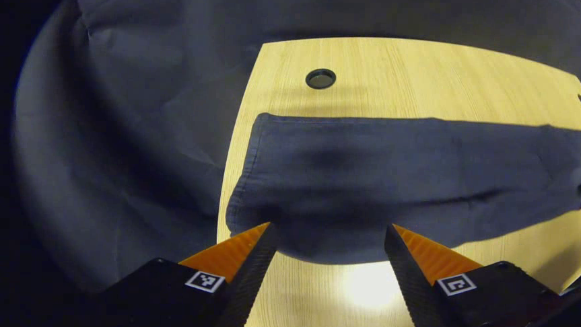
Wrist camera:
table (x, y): (413, 70)
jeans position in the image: (400, 177)
